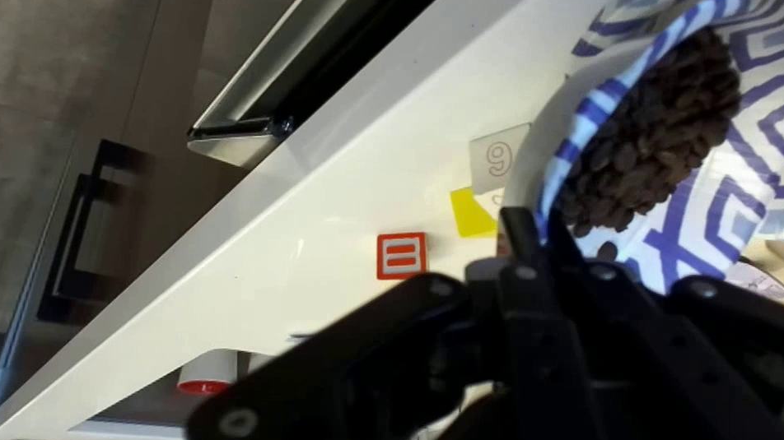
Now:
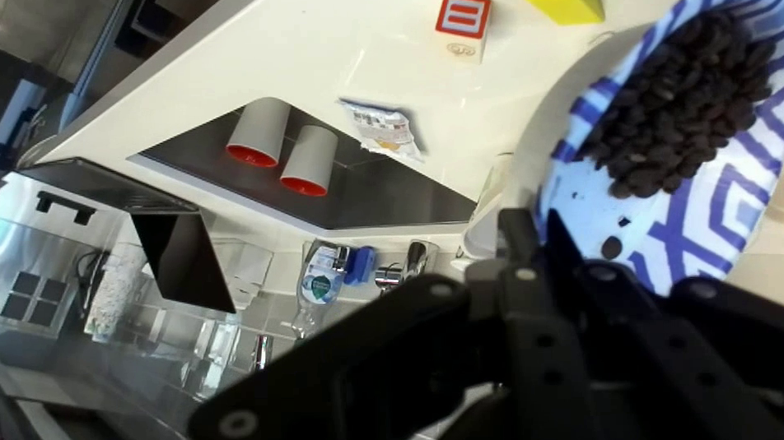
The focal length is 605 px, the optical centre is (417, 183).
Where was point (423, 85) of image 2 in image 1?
hidden
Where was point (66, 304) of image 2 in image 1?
out of view
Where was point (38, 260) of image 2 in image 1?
out of view
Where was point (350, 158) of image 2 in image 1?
hidden
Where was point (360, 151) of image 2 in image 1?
hidden
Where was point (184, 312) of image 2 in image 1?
out of view
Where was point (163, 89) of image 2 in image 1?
[98, 365]
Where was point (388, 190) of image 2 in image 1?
hidden
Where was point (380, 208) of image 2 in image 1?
hidden
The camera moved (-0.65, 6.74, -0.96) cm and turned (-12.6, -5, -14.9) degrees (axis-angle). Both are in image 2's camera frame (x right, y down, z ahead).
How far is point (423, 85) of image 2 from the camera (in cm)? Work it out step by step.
In image 1: hidden, so can't triangulate
Depth ≈ 50.0 cm
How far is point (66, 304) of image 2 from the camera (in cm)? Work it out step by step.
In image 1: out of view, so can't triangulate
Depth ≈ 260.2 cm
